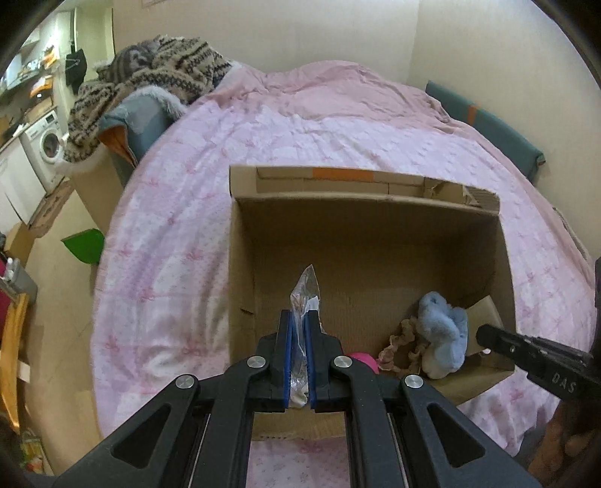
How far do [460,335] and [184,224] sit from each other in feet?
1.321

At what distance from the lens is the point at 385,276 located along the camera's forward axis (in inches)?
10.31

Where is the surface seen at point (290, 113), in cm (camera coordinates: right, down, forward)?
(-2.8, -52.5, 74.1)

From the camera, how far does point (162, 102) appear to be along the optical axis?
39.1 centimetres

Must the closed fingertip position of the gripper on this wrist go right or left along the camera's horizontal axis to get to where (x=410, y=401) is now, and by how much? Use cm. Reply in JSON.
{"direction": "right", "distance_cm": 3.5}

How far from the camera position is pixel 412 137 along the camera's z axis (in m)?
0.690

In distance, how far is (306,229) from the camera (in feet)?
0.739

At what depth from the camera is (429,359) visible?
205 millimetres

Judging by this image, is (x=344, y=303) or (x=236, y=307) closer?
(x=236, y=307)

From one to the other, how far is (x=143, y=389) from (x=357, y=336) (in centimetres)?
26.5

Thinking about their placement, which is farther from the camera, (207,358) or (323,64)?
(323,64)

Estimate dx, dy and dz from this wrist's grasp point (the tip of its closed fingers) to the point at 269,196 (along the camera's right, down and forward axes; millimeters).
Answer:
(-21, -79, 38)

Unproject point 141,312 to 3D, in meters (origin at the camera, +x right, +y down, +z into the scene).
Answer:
(-0.202, 0.074, 0.244)

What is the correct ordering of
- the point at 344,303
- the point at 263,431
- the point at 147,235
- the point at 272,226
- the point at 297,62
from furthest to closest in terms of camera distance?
the point at 297,62 → the point at 147,235 → the point at 344,303 → the point at 272,226 → the point at 263,431

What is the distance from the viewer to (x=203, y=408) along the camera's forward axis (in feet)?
0.199

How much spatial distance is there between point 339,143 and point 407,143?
263mm

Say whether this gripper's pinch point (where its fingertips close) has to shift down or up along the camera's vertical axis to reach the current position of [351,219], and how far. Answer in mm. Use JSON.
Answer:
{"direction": "up", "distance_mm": 68}

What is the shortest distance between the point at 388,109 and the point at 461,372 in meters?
1.121

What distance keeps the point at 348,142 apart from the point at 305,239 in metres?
0.446

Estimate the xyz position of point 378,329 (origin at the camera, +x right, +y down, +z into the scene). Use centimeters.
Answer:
(9.1, 8.5, 24.3)

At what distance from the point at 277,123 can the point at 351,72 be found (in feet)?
2.854

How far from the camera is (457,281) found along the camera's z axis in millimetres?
261

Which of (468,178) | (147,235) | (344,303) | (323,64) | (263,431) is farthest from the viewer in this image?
(323,64)

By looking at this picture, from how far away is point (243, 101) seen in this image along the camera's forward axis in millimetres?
746

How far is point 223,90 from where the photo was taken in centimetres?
61.9

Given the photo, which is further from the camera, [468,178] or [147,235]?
[468,178]

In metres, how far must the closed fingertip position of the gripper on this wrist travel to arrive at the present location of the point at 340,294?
0.132
